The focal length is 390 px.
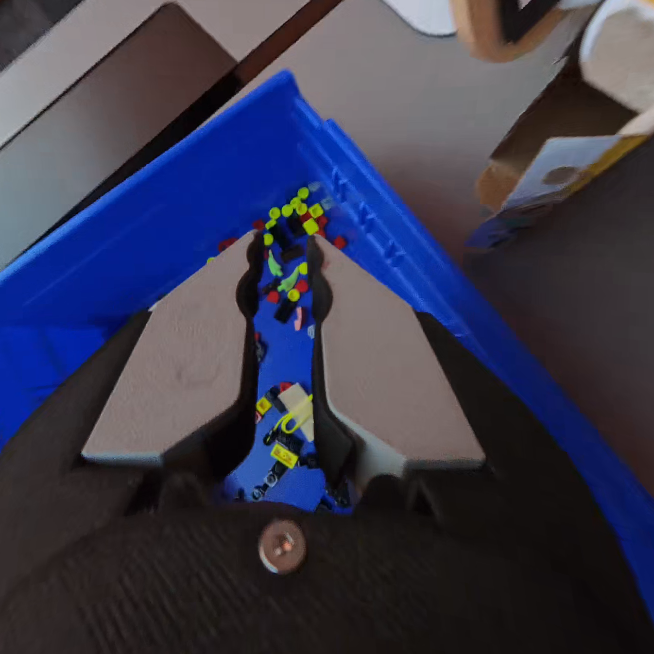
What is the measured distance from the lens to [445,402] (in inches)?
3.09

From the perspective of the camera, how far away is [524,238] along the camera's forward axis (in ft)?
0.848

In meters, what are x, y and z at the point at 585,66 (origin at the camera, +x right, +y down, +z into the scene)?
(0.097, -0.099, 0.146)

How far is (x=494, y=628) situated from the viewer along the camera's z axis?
0.051m

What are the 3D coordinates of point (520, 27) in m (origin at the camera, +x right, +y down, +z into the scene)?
(0.095, -0.149, 0.185)

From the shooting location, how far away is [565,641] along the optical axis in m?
0.051

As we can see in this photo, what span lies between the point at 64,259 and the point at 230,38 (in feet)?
0.740

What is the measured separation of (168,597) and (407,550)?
1.15 inches

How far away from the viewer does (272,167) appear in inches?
8.82

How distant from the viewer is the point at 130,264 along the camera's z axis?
22.3cm

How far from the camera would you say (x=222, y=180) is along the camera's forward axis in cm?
20.7

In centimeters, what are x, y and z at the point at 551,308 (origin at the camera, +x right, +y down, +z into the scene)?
(13.5, -1.5, 25.6)

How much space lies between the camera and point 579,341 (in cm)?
25.5

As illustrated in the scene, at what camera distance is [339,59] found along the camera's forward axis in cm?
27.1
